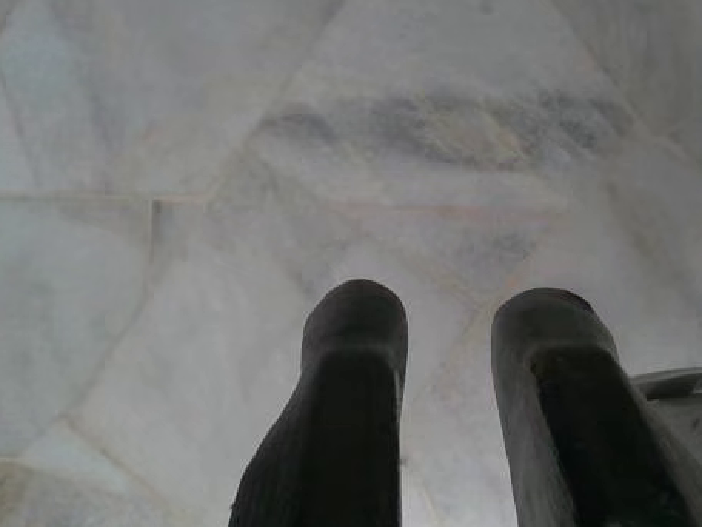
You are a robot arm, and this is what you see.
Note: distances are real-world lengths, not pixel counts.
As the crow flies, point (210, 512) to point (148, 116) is 414 mm.
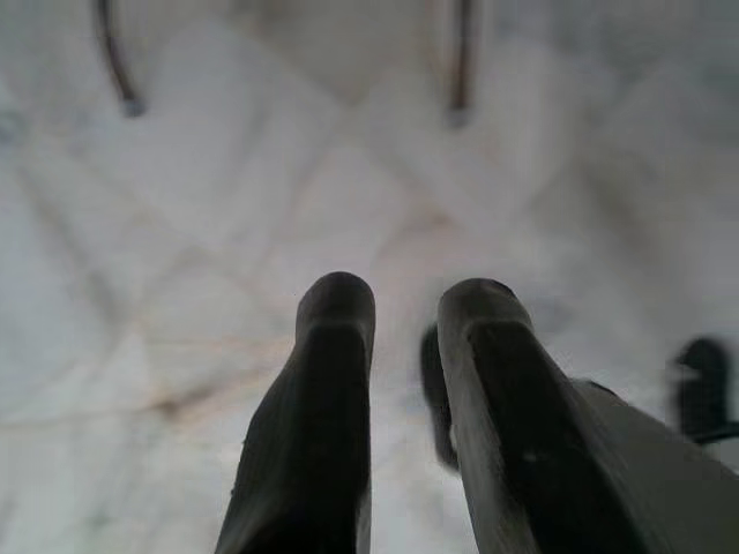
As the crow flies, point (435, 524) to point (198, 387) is 361 mm.
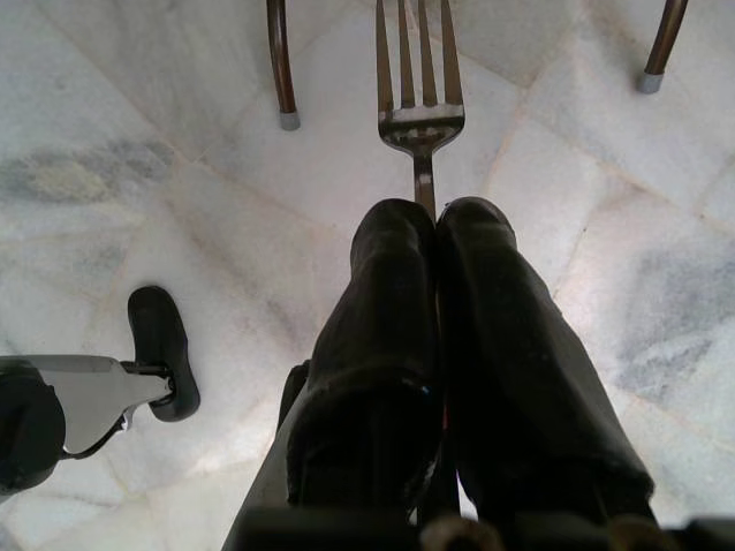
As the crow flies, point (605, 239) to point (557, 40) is 258 mm.
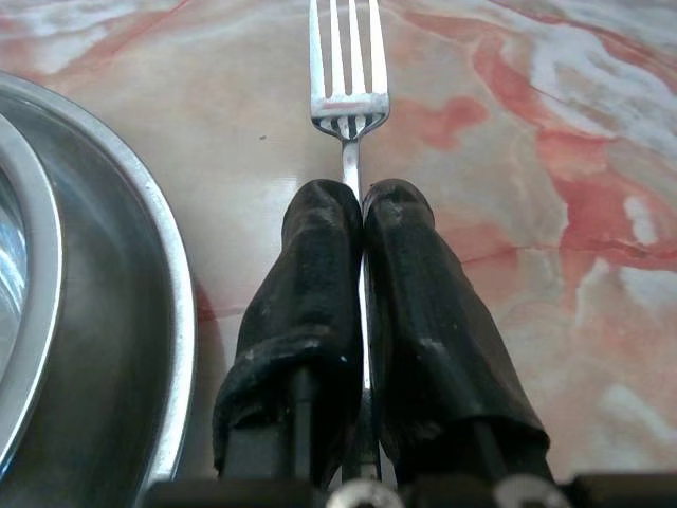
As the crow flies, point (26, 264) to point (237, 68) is 131 mm.
